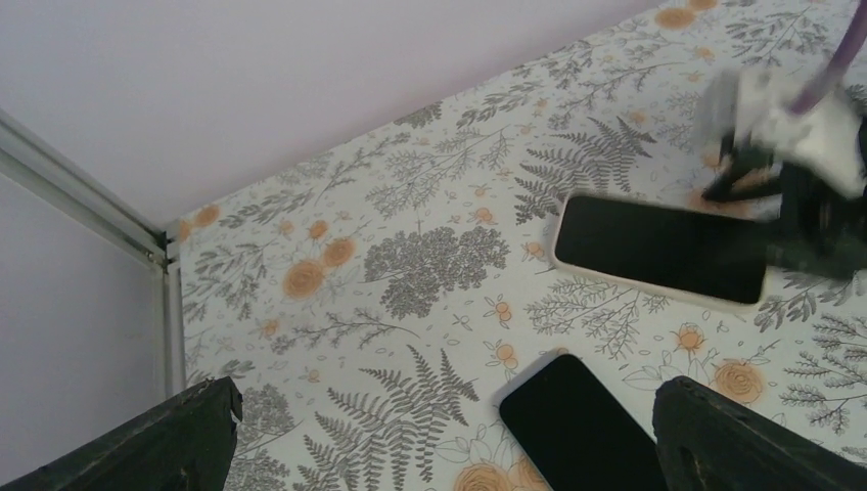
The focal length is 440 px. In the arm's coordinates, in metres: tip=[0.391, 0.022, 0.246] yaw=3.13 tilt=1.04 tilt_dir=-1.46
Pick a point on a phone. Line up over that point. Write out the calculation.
Phone: at (687, 255)
Where the gripper would land: below the picture
Gap right in the picture ≈ 0.146 m
Gap up in the picture ≈ 0.157 m
Picture right, in the arm's axes = (cos(yaw), sin(yaw)) = (cos(3.13), sin(3.13)) = (-1.000, 0.012)
Picture up, in the arm's axes = (-sin(yaw), cos(yaw)) = (-0.012, -1.000)
Move = gap right × picture right + gap up × picture up = 0.146 × (-1.000, 0.012) + 0.157 × (-0.012, -1.000) = (-0.148, -0.155) m
Goal = tip + move = (0.391, 0.022) + (-0.148, -0.155) = (0.243, -0.133) m
Distance to move = √((-0.148)² + (-0.155)²) = 0.214 m
Lined up before moving (within 0.02 m)? 0.214 ≥ 0.02, so no
